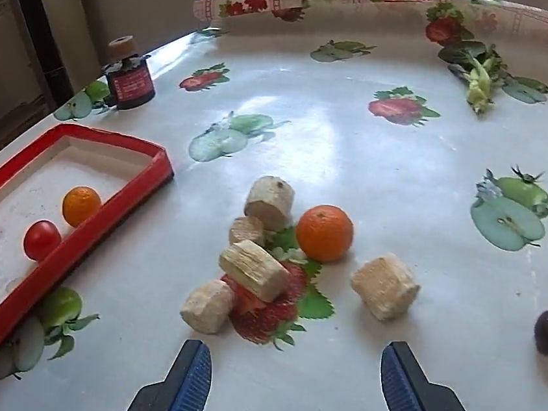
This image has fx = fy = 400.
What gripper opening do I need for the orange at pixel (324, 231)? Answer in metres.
Roughly 0.035 metres.
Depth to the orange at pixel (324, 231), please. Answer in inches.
About 9.5 inches from the camera.
